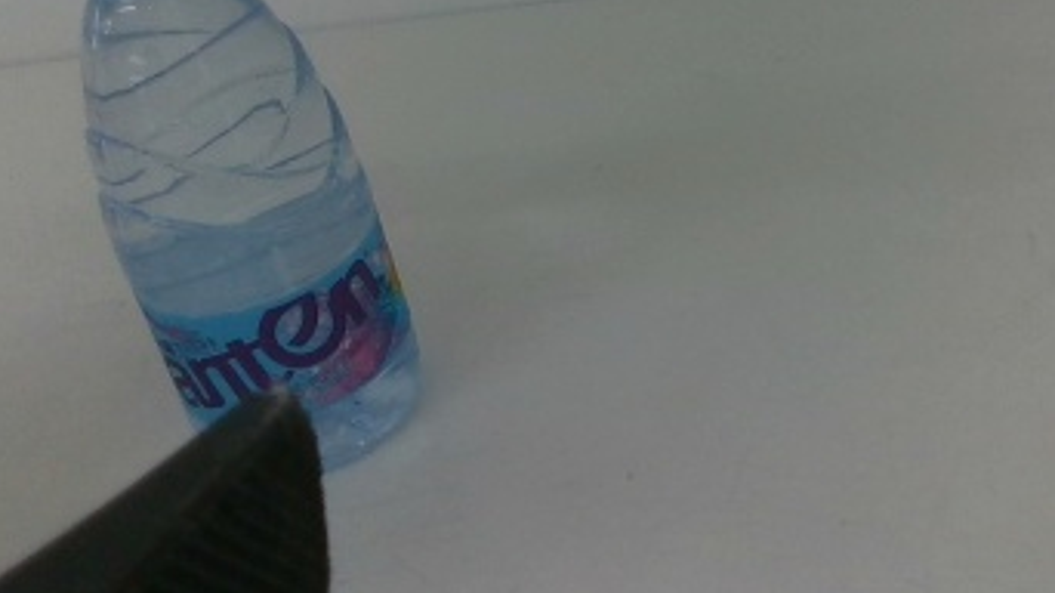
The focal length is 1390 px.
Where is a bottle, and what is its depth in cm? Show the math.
Position in the image: (245, 223)
Edge pixels: (102, 217), (342, 121)
Size in pixels = sqrt((342 - 102)^2 + (217 - 121)^2) = 258 px
Physical size: about 6.3 cm
Depth = focal length * physical size / size in pixels = 1390 * 6.3 / 258 = 33.9 cm
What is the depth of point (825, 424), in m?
0.37
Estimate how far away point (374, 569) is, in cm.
34.7
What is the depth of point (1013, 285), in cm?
41.1
